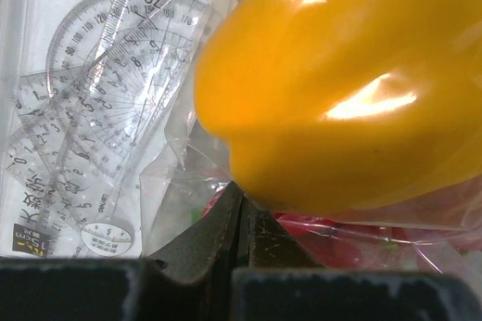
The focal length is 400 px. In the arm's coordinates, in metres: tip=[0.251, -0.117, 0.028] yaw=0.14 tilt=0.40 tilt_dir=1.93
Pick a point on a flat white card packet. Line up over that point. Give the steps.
Flat white card packet: at (56, 102)
Going straight down, the gripper lands at: (253, 155)
Gap right in the picture ≈ -0.083 m
Gap up in the picture ≈ 0.021 m
Picture right, in the arm's axes = (cos(yaw), sin(yaw)) = (cos(0.14), sin(0.14)) = (0.990, 0.140)
Picture up, in the arm's axes = (-sin(yaw), cos(yaw)) = (-0.140, 0.990)
Move = gap right × picture right + gap up × picture up = -0.083 × (0.990, 0.140) + 0.021 × (-0.140, 0.990) = (-0.085, 0.009) m
Goal = tip + move = (0.251, -0.117) + (-0.085, 0.009) = (0.166, -0.108) m
Distance to move = √((-0.085)² + 0.009²) = 0.085 m
Lined up already (within 0.02 m)? 0.085 ≥ 0.02, so no
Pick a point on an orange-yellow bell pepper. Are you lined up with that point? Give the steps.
Orange-yellow bell pepper: at (381, 56)
Going straight down, the gripper lands at: (253, 155)
Gap right in the picture ≈ 0.035 m
Gap up in the picture ≈ 0.062 m
Picture right, in the arm's axes = (cos(yaw), sin(yaw)) = (cos(0.14), sin(0.14)) = (0.990, 0.140)
Picture up, in the arm's axes = (-sin(yaw), cos(yaw)) = (-0.140, 0.990)
Move = gap right × picture right + gap up × picture up = 0.035 × (0.990, 0.140) + 0.062 × (-0.140, 0.990) = (0.026, 0.066) m
Goal = tip + move = (0.251, -0.117) + (0.026, 0.066) = (0.277, -0.051) m
Distance to move = √(0.026² + 0.066²) = 0.071 m
Lined up (within 0.02 m)? 0.071 ≥ 0.02, so no
